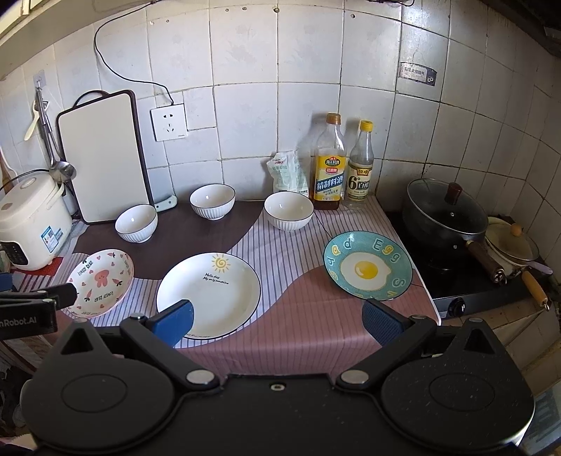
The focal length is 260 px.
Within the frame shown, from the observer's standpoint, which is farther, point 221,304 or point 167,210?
point 167,210

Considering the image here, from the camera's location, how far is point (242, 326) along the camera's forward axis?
0.452m

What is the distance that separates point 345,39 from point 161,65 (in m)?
0.433

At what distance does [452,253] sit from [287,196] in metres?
0.439

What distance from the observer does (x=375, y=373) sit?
0.190ft

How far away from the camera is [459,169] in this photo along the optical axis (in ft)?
2.284

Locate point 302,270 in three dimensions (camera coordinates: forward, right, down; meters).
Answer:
(0.549, 0.054, 0.060)

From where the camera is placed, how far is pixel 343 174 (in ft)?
2.108

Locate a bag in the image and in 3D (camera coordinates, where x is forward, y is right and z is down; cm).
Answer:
[289, 173], at (66.7, 3.3, -18.0)

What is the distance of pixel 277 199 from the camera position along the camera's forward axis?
0.650 meters

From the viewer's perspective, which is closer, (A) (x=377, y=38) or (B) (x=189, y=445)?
(B) (x=189, y=445)

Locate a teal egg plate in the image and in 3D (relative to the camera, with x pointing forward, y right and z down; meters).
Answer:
[368, 270], at (0.538, 0.197, 0.061)

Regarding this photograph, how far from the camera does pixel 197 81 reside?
509 mm

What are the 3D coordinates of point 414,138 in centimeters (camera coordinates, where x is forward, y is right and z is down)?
(63.0, 39.3, -29.7)

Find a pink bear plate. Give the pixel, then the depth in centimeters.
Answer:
[102,281], 50.7 centimeters

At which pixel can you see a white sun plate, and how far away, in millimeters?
(210,295), 498 millimeters

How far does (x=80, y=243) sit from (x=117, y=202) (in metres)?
0.172

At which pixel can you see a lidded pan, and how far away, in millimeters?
(445, 213), 530 millimeters

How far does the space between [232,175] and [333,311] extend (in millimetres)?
446

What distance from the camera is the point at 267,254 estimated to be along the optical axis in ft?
1.916

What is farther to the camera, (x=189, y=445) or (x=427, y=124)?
(x=427, y=124)

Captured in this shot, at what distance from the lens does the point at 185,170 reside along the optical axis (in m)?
0.670
